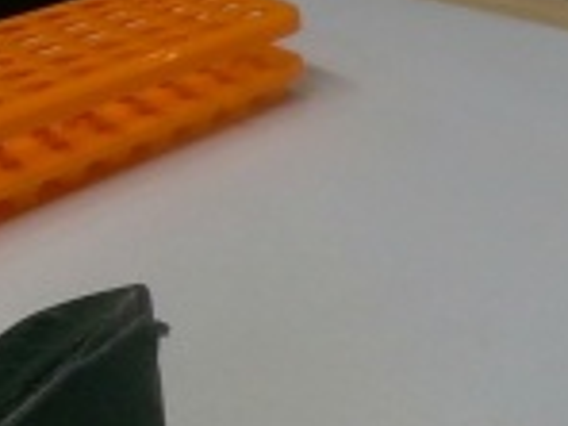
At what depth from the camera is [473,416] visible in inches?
9.48

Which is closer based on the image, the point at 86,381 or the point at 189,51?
the point at 86,381

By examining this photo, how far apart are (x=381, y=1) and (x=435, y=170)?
0.803 ft

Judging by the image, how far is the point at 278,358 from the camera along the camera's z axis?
28.3 cm

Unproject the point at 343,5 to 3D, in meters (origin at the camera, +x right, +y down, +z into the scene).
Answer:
(0.043, -0.142, 0.588)

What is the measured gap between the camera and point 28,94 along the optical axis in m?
0.40

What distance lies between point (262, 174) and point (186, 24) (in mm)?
98

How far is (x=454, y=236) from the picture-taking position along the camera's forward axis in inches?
12.79

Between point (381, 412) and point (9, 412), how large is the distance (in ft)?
0.63

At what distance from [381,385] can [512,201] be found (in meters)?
0.12

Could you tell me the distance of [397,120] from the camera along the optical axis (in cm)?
42.1

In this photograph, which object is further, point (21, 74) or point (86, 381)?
point (21, 74)

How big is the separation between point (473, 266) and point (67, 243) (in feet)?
0.57

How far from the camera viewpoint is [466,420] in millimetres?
241

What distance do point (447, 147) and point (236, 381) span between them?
0.544ft

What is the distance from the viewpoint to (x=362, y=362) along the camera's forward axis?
272mm

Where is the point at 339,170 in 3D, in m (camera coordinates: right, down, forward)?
(0.027, -0.019, 0.387)

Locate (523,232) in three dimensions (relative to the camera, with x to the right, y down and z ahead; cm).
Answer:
(9.3, 0.7, 31.7)

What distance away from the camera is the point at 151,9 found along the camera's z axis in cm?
47.5

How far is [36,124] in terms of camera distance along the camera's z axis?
389 mm
